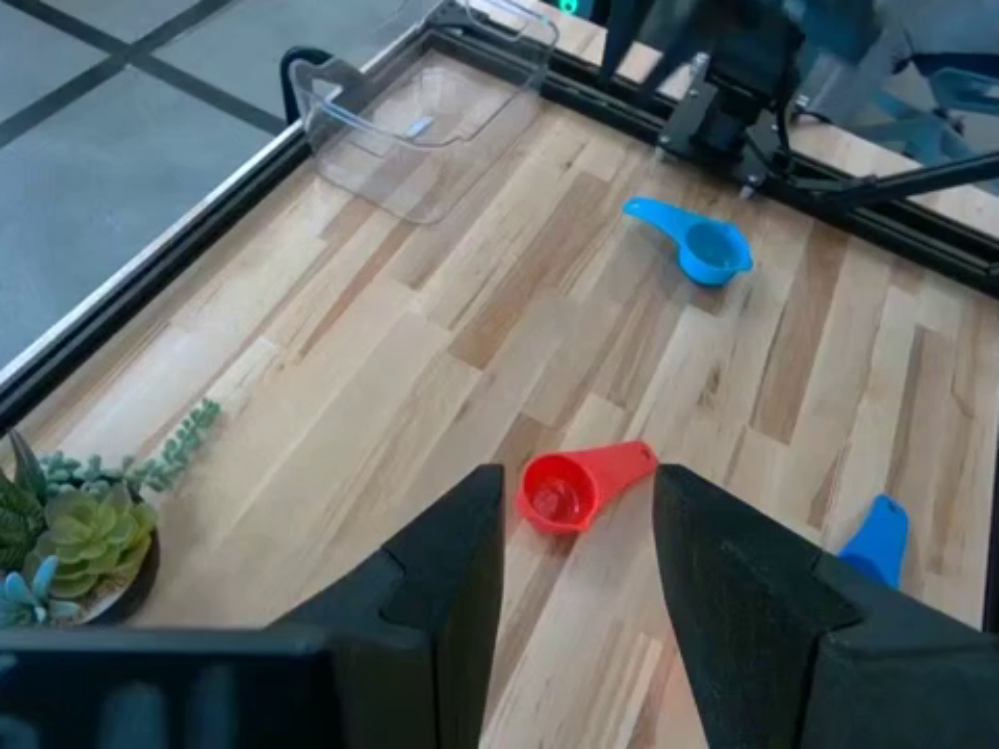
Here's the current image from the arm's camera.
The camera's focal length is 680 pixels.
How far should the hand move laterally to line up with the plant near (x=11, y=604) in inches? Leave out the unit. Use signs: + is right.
-11
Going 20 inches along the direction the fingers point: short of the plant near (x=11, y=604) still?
No
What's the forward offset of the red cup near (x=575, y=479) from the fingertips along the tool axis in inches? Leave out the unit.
14
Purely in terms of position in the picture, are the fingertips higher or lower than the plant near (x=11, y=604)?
Higher
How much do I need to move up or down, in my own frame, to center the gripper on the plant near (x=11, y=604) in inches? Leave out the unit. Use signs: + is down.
7
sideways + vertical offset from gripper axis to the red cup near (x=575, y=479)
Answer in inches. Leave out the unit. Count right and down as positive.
(1, 8)
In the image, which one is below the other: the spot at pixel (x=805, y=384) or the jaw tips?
The jaw tips
